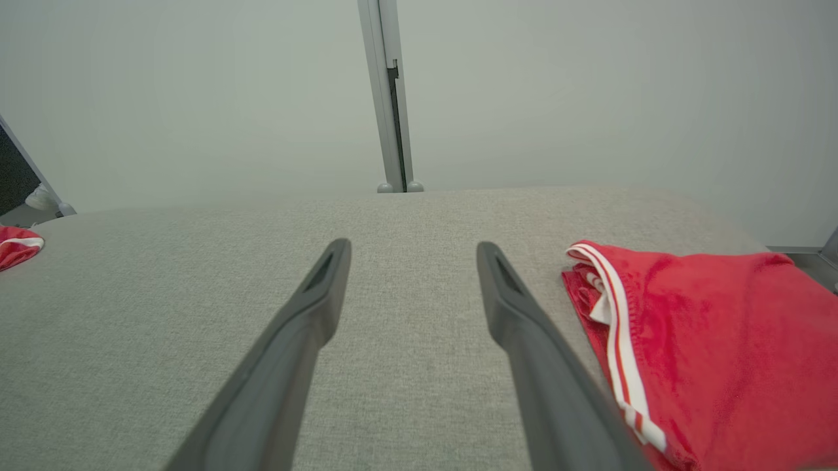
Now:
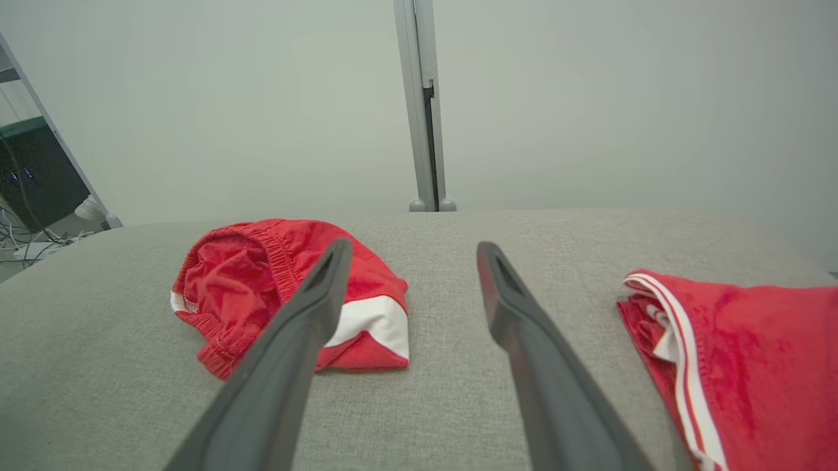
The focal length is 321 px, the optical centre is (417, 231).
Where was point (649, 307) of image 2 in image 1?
[589, 275]
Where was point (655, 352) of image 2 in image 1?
[591, 315]
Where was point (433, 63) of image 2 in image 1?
[397, 43]
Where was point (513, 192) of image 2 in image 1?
[479, 174]
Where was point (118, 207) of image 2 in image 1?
[71, 195]
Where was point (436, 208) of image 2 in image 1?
[404, 190]
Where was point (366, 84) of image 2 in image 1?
[329, 63]
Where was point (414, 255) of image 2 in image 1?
[373, 234]
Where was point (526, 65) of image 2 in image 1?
[488, 46]
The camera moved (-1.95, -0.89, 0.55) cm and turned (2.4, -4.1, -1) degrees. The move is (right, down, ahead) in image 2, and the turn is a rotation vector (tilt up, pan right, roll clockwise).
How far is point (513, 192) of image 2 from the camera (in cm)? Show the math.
Same point in image 1: (479, 174)
Lens distortion: small
With the camera's turn undone = (479, 174) rotated by (-2.4, 4.1, 1) degrees = (504, 188)
Disparity in x = 504 − 513 = -9 px, too small to triangulate
Estimated depth ≈ 71.0 cm
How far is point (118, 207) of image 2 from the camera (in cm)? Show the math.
Same point in image 1: (71, 195)
Lens distortion: too large to triangulate
Estimated depth ≈ 94.9 cm
